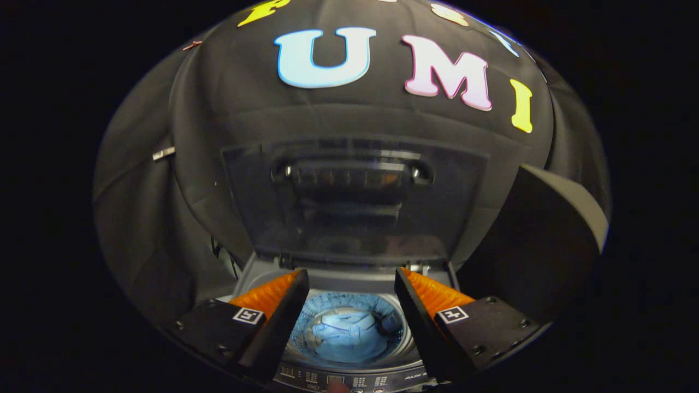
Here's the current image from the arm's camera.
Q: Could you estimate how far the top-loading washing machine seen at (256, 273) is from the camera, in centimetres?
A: Looks like 26.4 cm.
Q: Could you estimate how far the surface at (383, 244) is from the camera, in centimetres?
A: Looks like 26.4 cm.
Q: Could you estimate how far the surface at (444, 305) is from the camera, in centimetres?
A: Looks like 8.0 cm.
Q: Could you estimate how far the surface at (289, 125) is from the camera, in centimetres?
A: Looks like 47.0 cm.
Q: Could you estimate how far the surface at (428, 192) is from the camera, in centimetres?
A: Looks like 21.8 cm.
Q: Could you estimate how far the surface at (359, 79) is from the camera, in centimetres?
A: Looks like 40.1 cm.
